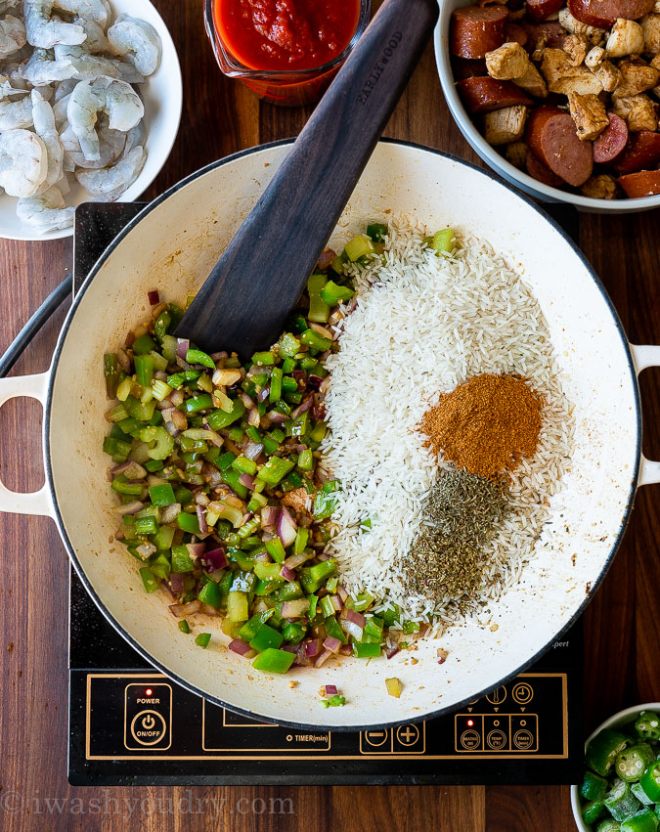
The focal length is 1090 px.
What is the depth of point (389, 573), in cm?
60.5
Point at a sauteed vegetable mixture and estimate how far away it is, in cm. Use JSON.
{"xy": [241, 483], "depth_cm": 60.6}
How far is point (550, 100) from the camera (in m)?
0.617
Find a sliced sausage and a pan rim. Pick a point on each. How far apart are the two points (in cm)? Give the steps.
Sliced sausage: at (559, 145), depth ≈ 60.0 cm
Pan rim: at (209, 695), depth ≈ 55.8 cm
Difference across the image ≈ 34.8 cm
Depth difference = 60.0 − 55.8 = 4.2 cm
Distance = √(difference across the image² + depth difference²) = √(34.8² + 4.2²) = 35.1 cm
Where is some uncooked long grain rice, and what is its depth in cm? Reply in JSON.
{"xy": [401, 382], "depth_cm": 60.6}
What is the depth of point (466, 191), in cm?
59.5
